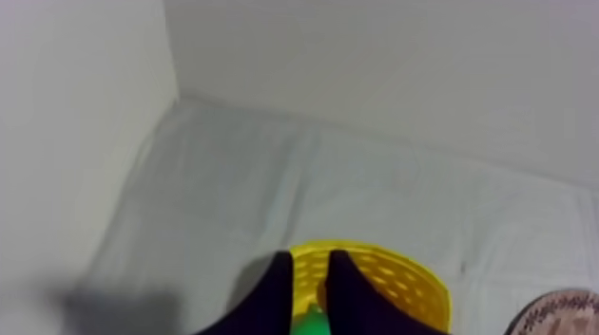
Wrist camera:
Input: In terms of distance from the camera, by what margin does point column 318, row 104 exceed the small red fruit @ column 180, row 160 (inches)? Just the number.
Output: not in this picture
Input: How far is point column 398, row 195 from where the picture was taken (inches)? Just the number.
Output: 21.6
